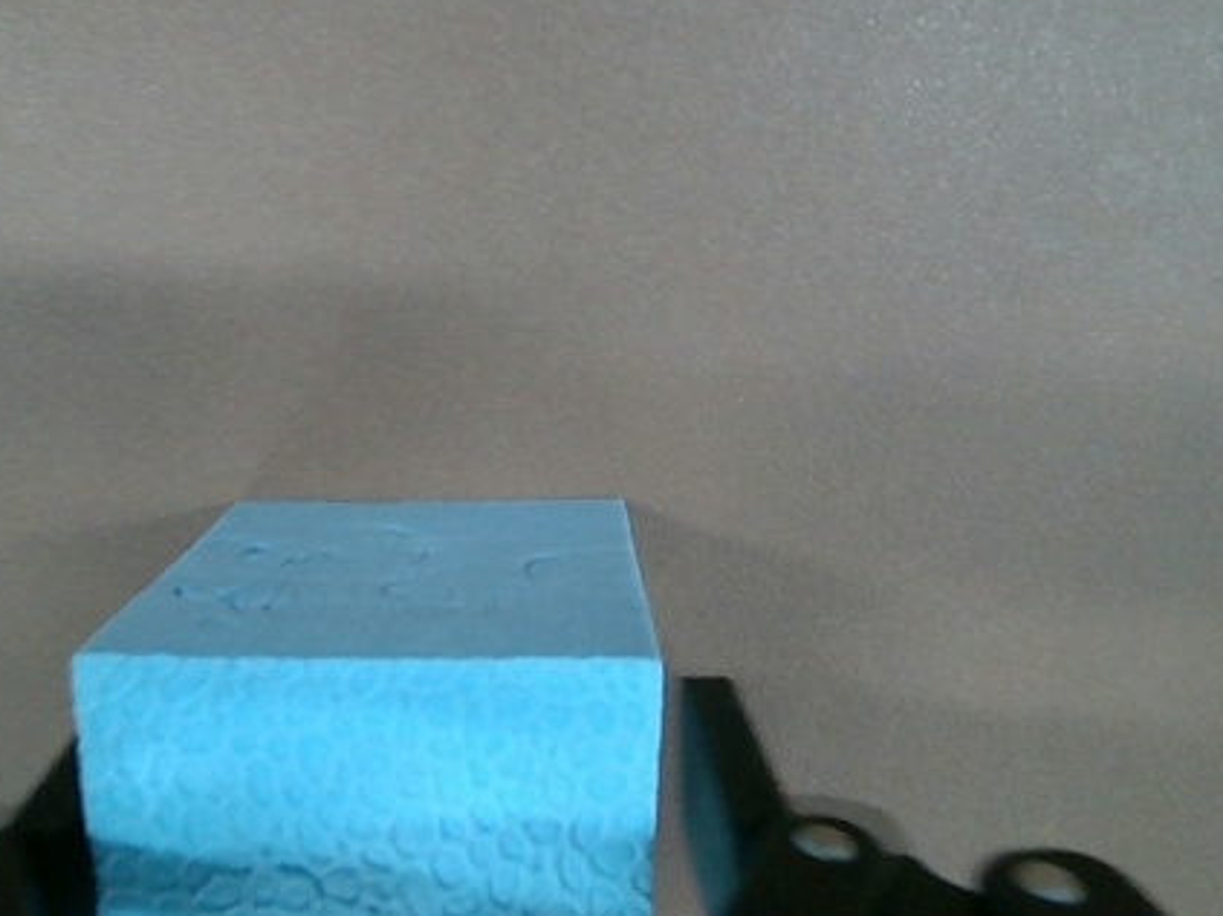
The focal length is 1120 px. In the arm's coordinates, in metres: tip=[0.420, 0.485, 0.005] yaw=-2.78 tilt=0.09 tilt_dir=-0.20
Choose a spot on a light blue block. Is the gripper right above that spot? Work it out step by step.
Light blue block: pixel (374, 744)
Where the gripper would land: (421, 720)
Error right in the image ~ 0.002 m
Error up in the image ~ 0.020 m, after correcting for the viewing angle (in raw pixels, the point is below the landing spot)
Image right, in the arm's axes = (cos(yaw), sin(yaw)) = (cos(-2.78), sin(-2.78)) = (-0.935, -0.354)
Image up, in the arm's axes = (-sin(yaw), cos(yaw)) = (0.354, -0.935)
Move = error right * image right + error up * image up = 0.002 * (-0.935, -0.354) + 0.020 * (0.354, -0.935) = (0.005, -0.019) m
New position = tip + move = (0.420, 0.485) + (0.005, -0.019) = (0.425, 0.466) m
Distance to move = sqrt(0.005**2 + (-0.019)**2) = 0.01965 m
Lined up (within 0.02 m)? 0.01965 < 0.02, so yes
